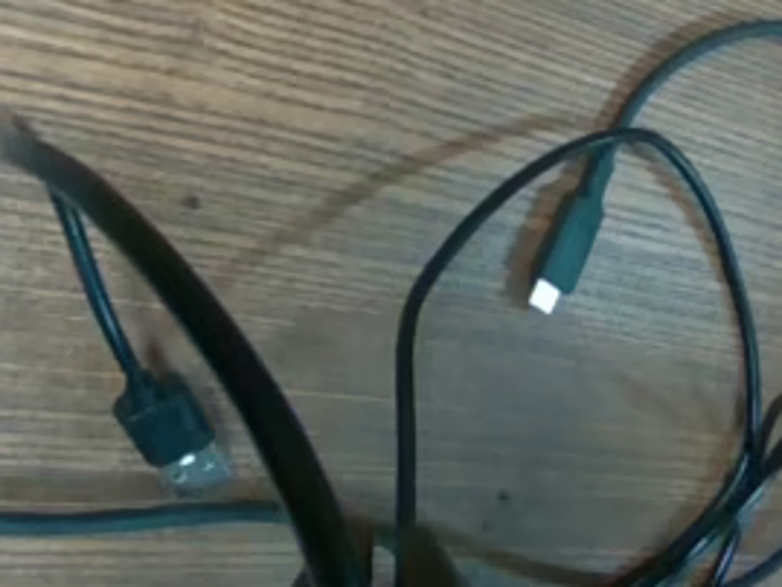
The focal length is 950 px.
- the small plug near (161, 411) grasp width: 1.4 cm
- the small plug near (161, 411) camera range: 18.7 cm
